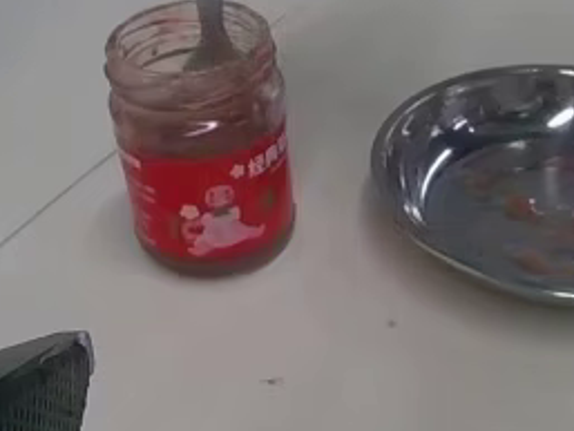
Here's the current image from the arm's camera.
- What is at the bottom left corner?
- A dark, textured gripper finger
- Pick the nearer of the jam jar at (197, 137) and the spot at pixel (81, 380).
- the spot at pixel (81, 380)
- I need to know which of the spot at pixel (496, 99) and the spot at pixel (552, 398) is farther from the camera.
- the spot at pixel (496, 99)
- Estimate the real-world distance between the spot at pixel (253, 255) and the jam jar at (197, 137). I need it in centimeters.
- 5.2 centimetres
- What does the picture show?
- A glass jar with a red label and a utensil in it stands on a pale surface beside a shiny metal dish, with part of a dark gripper at the lower left.
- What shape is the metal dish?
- Round and shallow
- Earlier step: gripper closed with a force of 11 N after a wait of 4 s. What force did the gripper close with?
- The gripper closed with a force of 11 N.
- Tell me the distance from the viewpoint to the spot at pixel (242, 30). I need it in centimeters.
- 28.6 centimetres
